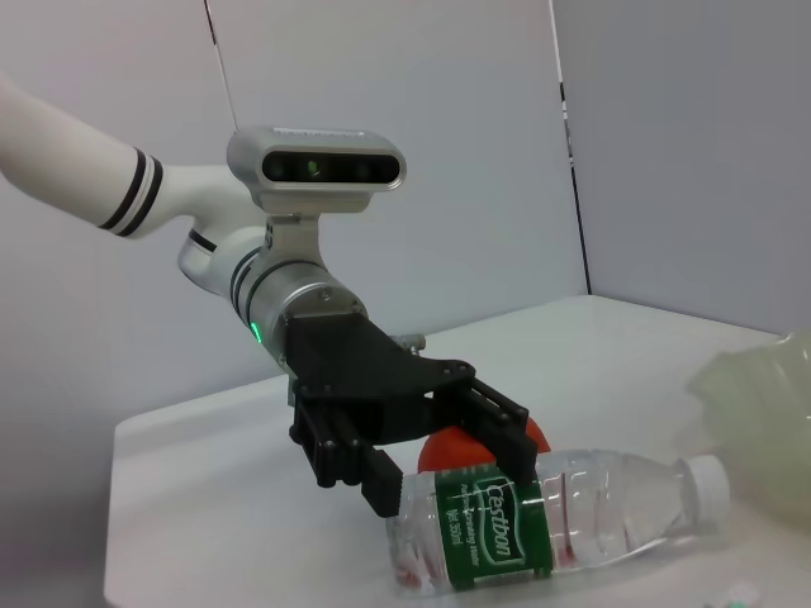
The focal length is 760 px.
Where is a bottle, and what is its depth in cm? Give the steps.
Location: (469, 531)
Edge pixels: (389, 540), (727, 485)
Apparent size = √((727 − 389)² + (540 − 485)²) = 342 px
Physical size ≈ 18.4 cm
Distance from the camera = focal length × physical size / apparent size = 760 × 18.4 / 342 = 40.9 cm
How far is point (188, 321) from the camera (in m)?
0.858
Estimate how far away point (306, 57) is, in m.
0.846
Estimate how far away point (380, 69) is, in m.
0.874
